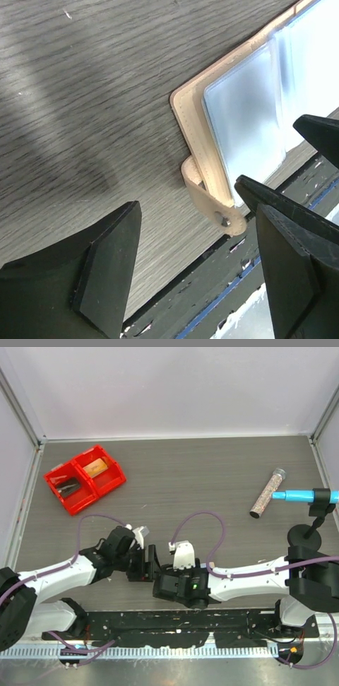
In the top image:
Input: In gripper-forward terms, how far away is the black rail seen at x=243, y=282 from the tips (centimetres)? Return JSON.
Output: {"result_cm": 2.3}
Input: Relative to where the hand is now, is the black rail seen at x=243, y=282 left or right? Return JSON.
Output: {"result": "right"}
